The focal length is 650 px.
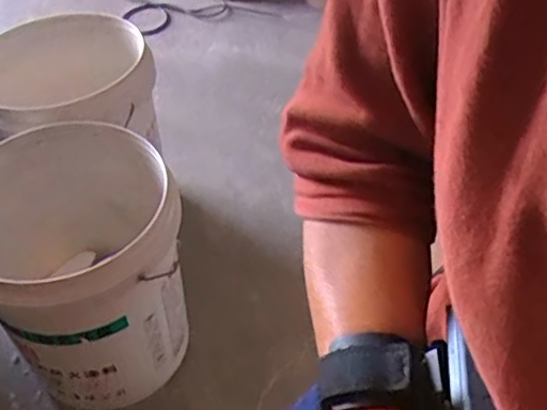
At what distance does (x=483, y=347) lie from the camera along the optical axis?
0.25 meters

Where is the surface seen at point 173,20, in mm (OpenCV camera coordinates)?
(-227, -419, 1480)

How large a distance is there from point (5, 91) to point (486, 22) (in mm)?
966

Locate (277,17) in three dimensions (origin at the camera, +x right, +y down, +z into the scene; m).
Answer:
(0.008, -0.434, 1.512)

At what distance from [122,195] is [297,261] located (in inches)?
13.24

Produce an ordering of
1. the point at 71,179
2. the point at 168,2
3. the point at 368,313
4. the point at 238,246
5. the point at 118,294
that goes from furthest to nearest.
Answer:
the point at 168,2 → the point at 238,246 → the point at 71,179 → the point at 118,294 → the point at 368,313

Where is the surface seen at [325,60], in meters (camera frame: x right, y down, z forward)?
(0.026, -0.073, 0.330)

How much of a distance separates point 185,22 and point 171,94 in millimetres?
234

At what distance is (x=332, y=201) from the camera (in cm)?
34.2

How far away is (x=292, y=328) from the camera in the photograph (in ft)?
3.38

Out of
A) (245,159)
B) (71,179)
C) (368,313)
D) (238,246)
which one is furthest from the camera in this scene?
(245,159)

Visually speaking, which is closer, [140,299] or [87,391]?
[140,299]

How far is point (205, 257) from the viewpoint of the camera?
110.1cm

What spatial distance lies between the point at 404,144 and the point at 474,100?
0.321 feet

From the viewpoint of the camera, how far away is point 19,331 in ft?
2.60

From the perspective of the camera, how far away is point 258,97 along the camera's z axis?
138.1cm

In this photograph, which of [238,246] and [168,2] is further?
[168,2]

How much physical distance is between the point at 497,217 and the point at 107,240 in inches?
33.40

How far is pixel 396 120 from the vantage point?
0.32m

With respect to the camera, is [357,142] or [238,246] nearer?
[357,142]

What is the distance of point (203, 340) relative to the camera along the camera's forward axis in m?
1.01

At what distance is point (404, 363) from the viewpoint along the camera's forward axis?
28.5cm

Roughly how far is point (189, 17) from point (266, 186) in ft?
1.66
